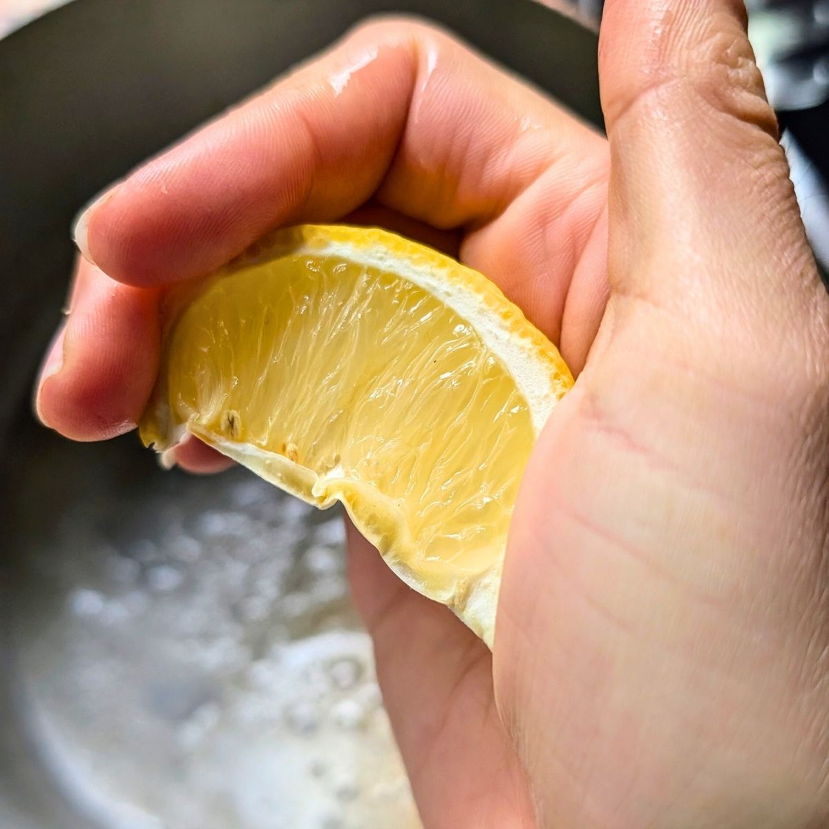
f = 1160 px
Q: Say the depth of the lemon wedge at pixel 368,394. (in millimeters) Reply in plain English.
A: Roughly 147 mm from the viewpoint.
Q: Next: the point at 347,147 or the point at 373,405, which is closer to the camera? Reply in plain English.
A: The point at 373,405.
Q: At what distance from the camera does the point at 662,523 appear? (in millimeters) Reply in plain English.
A: Approximately 124 mm.
Q: Please tell me the depth of the point at 606,698 as seen from the camera. (in millimeters) Reply in plain English.
A: The point at 606,698 sits about 126 mm away.
Q: Taking depth into account, what's the distance between the point at 347,147 and the point at 373,405? (in millimeters) Reply in plain English.
A: Somewhere around 44 mm.
